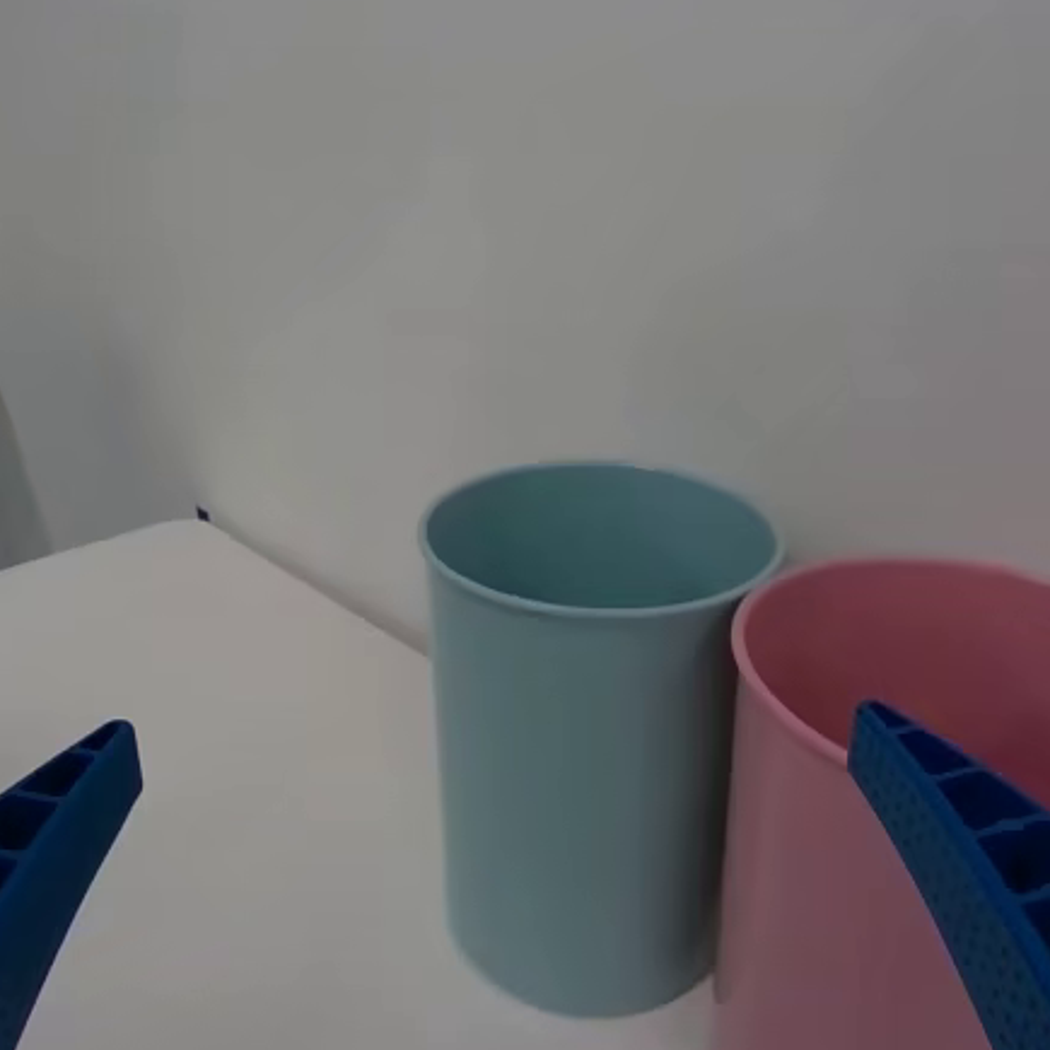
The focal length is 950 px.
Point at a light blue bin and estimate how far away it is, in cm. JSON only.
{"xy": [573, 754], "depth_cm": 38.4}
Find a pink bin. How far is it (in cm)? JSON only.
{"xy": [802, 899], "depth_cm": 31.1}
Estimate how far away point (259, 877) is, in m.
0.522
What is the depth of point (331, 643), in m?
0.749
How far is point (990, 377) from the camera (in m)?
0.379
